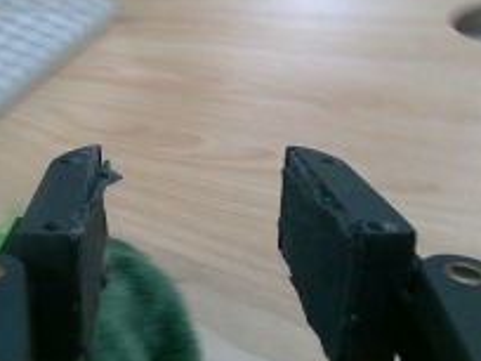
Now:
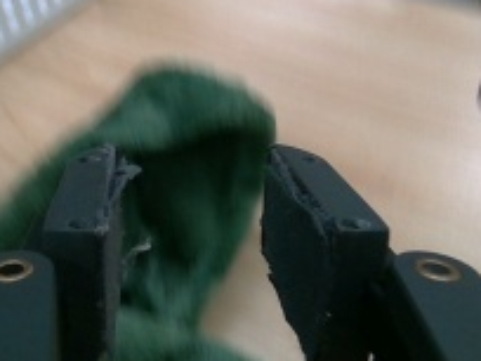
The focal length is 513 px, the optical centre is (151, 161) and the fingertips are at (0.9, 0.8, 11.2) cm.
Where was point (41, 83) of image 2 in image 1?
[76, 89]
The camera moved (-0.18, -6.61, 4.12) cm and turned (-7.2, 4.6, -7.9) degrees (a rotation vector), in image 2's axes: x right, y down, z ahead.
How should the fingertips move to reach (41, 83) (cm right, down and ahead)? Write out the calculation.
Same point in image 1: (76, 89)
Lens distortion: small
With the camera's turn undone = (76, 89) rotated by (7.2, -4.6, 7.9) degrees = (46, 7)
Disparity in y = 7 - 83 = -76 px
Pixels from centre = 7 - 161 = -154 px
Depth = (focal length × move down - pixels from centre × move ahead) / disparity = (513 × (-6.61) - (-154) × 4.12) / (-76) = (-3390.93 - (-634.48)) / (-76) = -2756.45 / (-76) = 36.3 cm
Right of the camera = (x - centre x) × depth / focal length = (41 - 151) × 36.3 / 513 = -7.8 cm
Down from the camera = (y - centre y) × depth / focal length = (83 - 161) × 36.3 / 513 = -5.5 cm
From the fingertips = (right, down, depth) - fingertips = (-7.8, -5.5, 36.3) - (0.9, 0.8, 11.2) = (-8.7, -6.3, 25.1) cm
Would closing now pinch that exact spot? no
